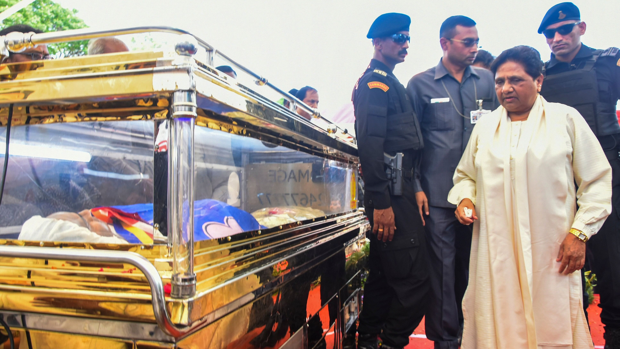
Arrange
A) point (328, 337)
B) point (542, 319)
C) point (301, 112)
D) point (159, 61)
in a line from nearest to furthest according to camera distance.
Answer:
point (159, 61) < point (542, 319) < point (328, 337) < point (301, 112)

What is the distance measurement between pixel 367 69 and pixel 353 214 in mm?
1296

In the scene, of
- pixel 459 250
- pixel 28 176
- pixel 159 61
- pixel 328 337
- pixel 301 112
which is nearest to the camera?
pixel 159 61

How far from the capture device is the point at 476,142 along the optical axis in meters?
2.53

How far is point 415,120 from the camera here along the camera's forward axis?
2.71m

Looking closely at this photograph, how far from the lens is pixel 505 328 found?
2.20 m

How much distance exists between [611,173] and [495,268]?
762mm

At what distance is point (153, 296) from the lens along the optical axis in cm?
109

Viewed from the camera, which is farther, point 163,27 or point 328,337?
point 328,337

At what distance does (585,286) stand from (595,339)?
1.47 ft

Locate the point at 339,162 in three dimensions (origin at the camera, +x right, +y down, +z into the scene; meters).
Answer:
(0.24, -0.10, 3.35)

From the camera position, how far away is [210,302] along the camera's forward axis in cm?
127

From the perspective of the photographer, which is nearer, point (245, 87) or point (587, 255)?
point (245, 87)

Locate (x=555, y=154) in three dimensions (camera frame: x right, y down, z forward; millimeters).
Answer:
(1289, -107, 2133)

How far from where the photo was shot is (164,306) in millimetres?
1090

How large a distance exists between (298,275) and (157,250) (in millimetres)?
824

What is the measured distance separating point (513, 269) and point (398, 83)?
137 cm

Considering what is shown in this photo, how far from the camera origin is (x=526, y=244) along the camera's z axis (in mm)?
2143

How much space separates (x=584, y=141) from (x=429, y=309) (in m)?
1.36

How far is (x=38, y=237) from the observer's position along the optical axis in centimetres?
147

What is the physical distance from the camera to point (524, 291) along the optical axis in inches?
84.5

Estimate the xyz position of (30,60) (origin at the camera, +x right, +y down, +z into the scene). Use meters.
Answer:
(-1.20, -0.49, 1.74)

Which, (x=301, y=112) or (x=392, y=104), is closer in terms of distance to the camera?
(x=392, y=104)
